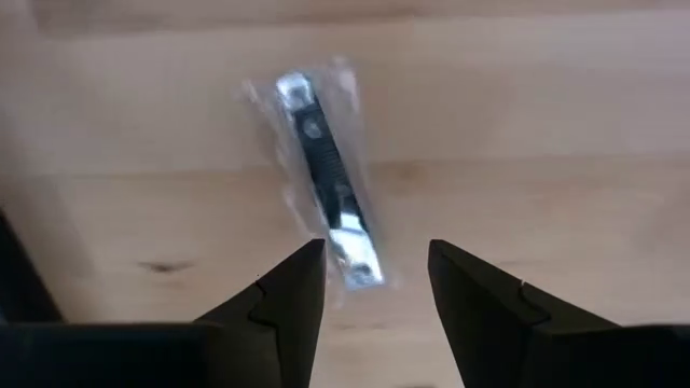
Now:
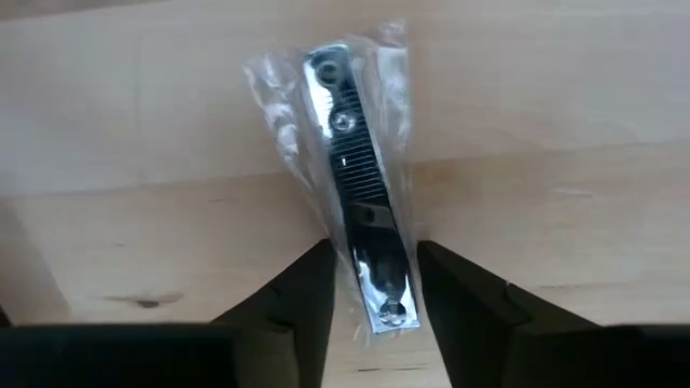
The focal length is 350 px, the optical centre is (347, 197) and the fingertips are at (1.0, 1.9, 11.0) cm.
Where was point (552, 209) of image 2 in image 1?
[495, 202]
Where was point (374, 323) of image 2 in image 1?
[347, 282]
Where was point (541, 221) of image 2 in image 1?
[489, 211]
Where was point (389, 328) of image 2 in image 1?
[360, 286]
